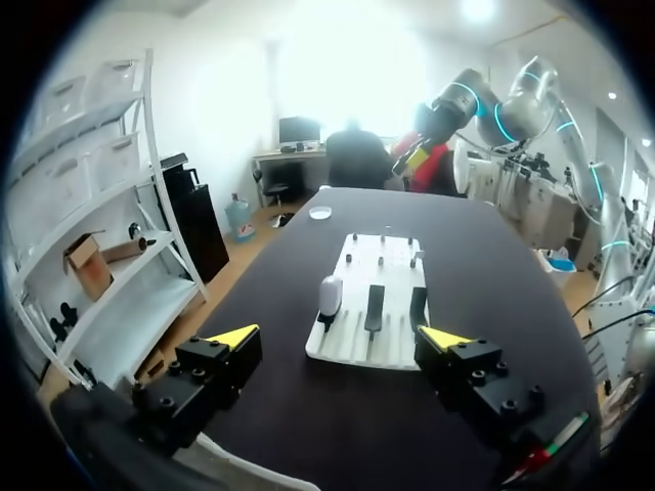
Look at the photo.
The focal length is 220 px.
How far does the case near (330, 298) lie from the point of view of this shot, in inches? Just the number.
10.4
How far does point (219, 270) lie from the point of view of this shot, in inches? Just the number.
64.3
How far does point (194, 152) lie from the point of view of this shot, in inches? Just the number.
58.4
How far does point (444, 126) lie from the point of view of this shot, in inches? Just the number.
13.4
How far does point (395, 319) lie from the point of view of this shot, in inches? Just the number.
11.0
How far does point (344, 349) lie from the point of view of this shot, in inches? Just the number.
9.6
